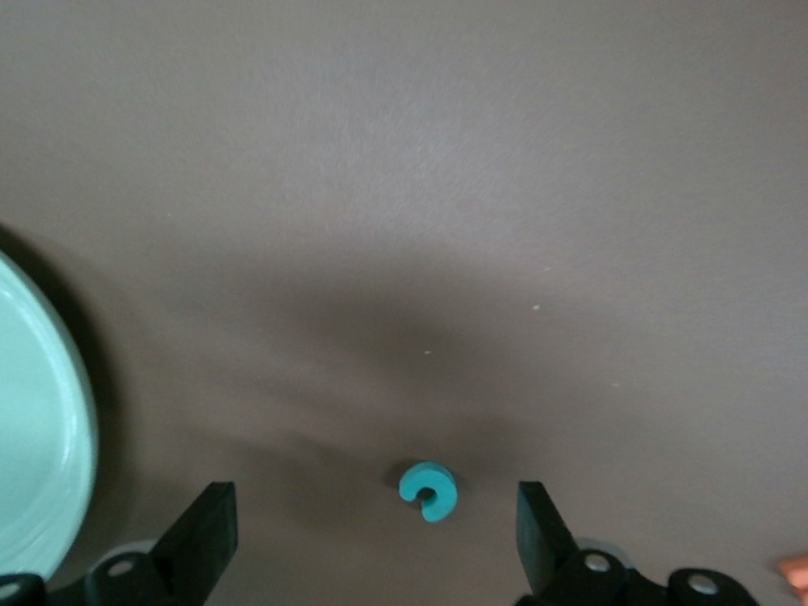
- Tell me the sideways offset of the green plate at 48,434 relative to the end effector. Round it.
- left: 14 cm
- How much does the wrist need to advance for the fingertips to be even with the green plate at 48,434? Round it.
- 4 cm
